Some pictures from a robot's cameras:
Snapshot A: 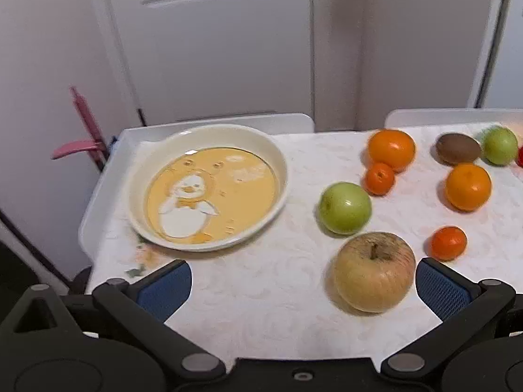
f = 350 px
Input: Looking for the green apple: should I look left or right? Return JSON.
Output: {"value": "right"}
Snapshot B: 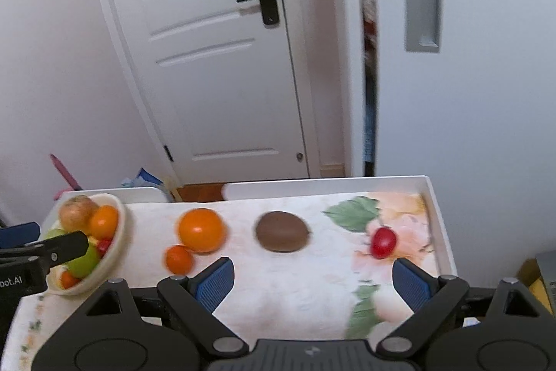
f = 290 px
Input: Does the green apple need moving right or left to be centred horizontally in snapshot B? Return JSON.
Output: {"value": "right"}
